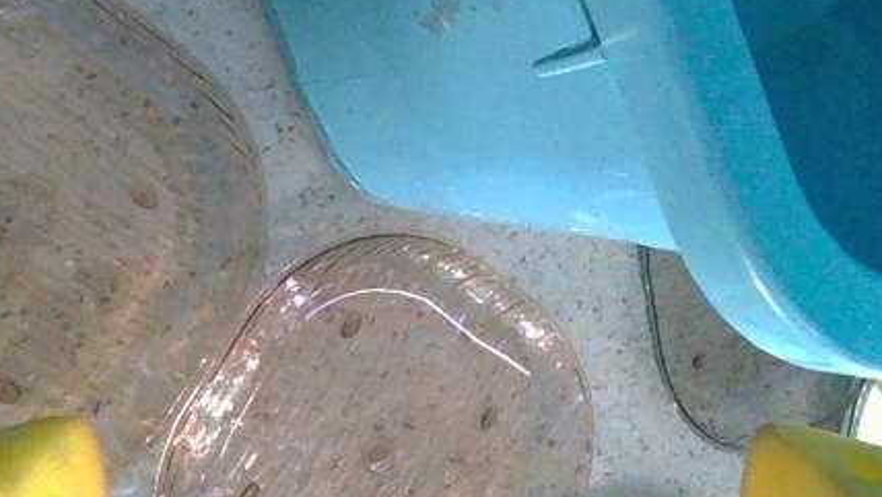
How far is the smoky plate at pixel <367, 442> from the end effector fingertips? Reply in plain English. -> The smoky plate at pixel <367, 442> lies roughly 188 millimeters from the fingertips.
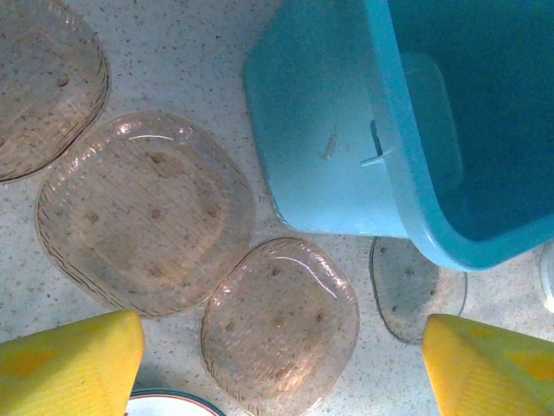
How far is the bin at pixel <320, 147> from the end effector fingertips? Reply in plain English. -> The bin at pixel <320, 147> lies roughly 137 millimeters from the fingertips.
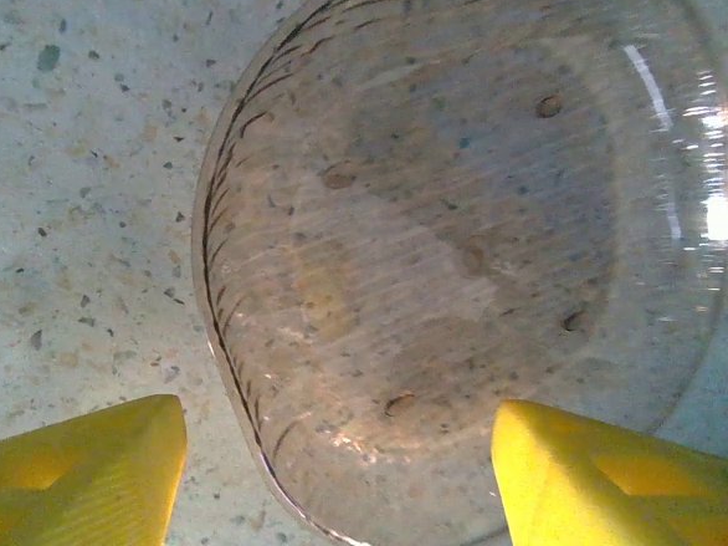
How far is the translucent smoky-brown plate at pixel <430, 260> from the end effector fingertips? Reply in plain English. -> The translucent smoky-brown plate at pixel <430, 260> lies roughly 53 millimeters from the fingertips.
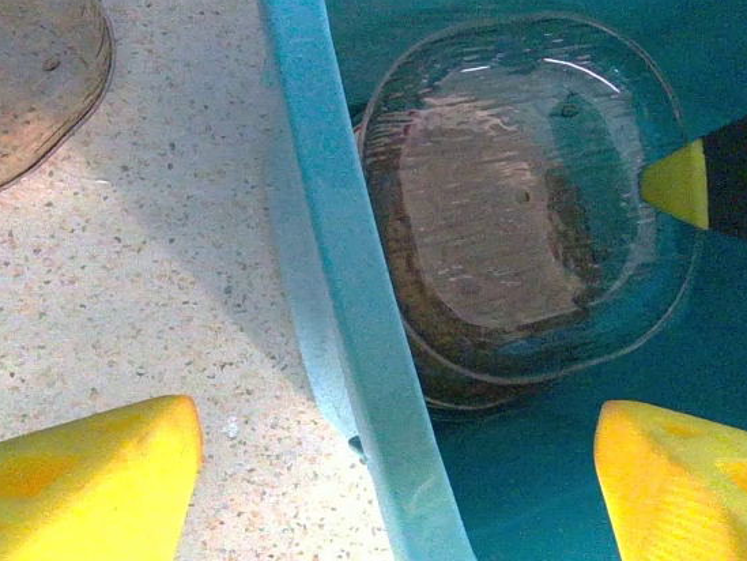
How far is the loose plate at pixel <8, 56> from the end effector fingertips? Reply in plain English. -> The loose plate at pixel <8, 56> lies roughly 288 millimeters from the fingertips.
